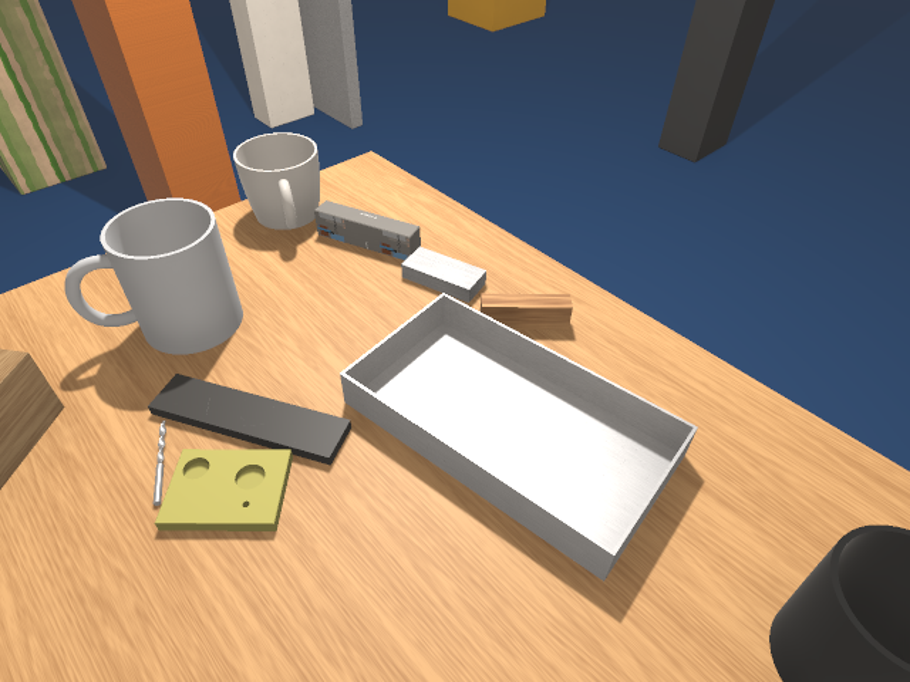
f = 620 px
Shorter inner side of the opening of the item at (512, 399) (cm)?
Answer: 11.1 cm.
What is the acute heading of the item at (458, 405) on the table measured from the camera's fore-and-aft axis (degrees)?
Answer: 52 degrees.
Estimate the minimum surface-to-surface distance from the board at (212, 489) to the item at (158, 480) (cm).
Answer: 0.4 cm.
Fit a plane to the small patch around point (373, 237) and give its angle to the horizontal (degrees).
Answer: 90 degrees.
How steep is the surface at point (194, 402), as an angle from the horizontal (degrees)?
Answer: 0 degrees.
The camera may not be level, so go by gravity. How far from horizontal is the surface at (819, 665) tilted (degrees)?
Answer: 89 degrees.
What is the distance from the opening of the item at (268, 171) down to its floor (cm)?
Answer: 6.5 cm.
